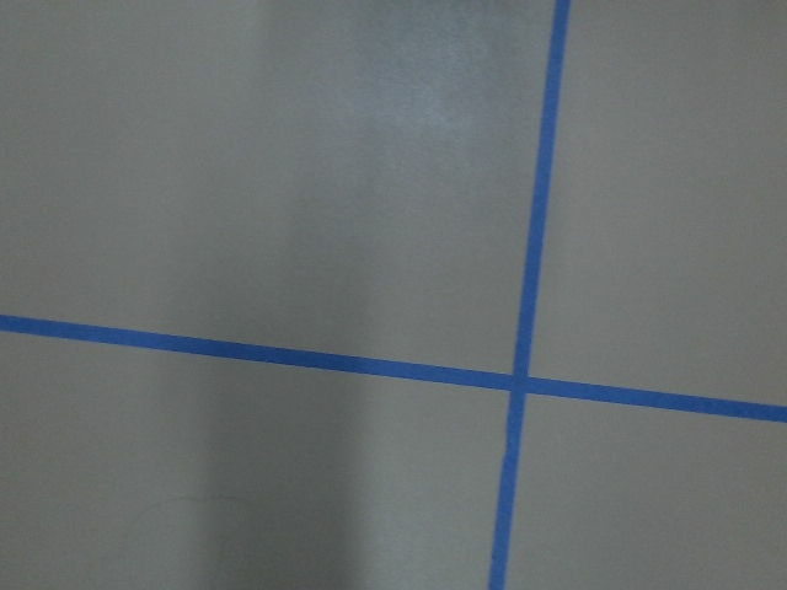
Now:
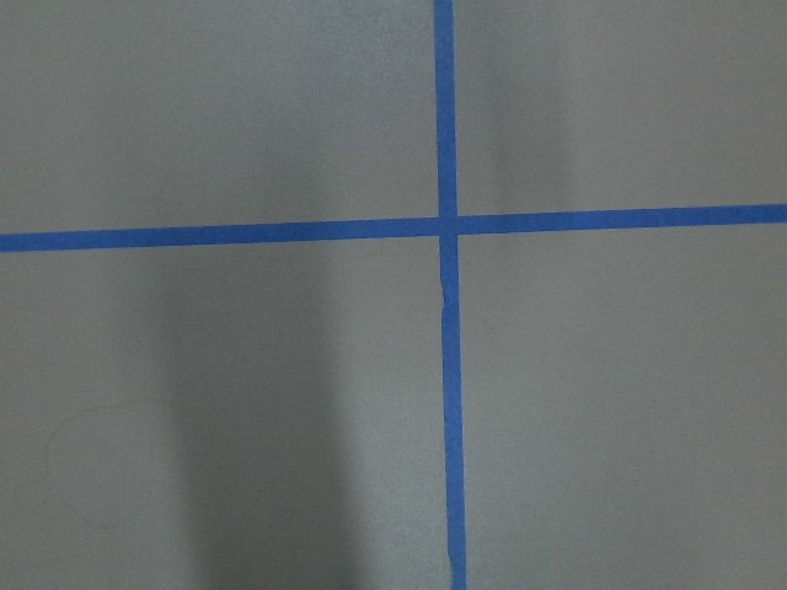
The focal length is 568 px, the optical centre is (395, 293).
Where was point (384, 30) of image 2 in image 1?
[488, 214]
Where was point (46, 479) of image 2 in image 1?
[119, 555]
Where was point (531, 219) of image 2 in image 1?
[591, 389]
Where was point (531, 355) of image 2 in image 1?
[576, 510]
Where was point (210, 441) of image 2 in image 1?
[277, 543]
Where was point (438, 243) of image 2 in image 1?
[508, 397]
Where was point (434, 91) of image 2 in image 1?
[523, 269]
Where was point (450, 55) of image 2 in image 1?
[540, 243]
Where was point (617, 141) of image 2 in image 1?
[671, 336]
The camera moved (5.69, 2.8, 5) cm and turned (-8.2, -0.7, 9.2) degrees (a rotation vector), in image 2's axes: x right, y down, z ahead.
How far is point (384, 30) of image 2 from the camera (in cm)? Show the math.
Match in image 1: (488, 214)
Lens distortion: small
Corrected for the turn = (488, 214) rotated by (8.2, 0.7, -9.2) degrees = (477, 114)
Shift in x = 477 - 384 = 93 px
Pixels from centre = 477 - 395 = 82 px
Depth = (focal length · move right - pixels from centre · move ahead) / shift = (568 · 5.69 - 82 · 5) / 93 = (3231.92 - 410) / 93 = 2821.92 / 93 = 30.3 cm
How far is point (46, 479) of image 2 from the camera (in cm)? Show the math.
Match in image 1: (119, 555)
Lens distortion: small
Corrected for the turn = (119, 555) rotated by (8.2, 0.7, -9.2) degrees = (179, 498)
Shift in x = 179 - 46 = 133 px
Pixels from centre = 179 - 395 = -216 px
Depth = (focal length · move right - pixels from centre · move ahead) / shift = (568 · 5.69 - (-216) · 5) / 133 = (3231.92 - (-1080)) / 133 = 4311.92 / 133 = 32.4 cm
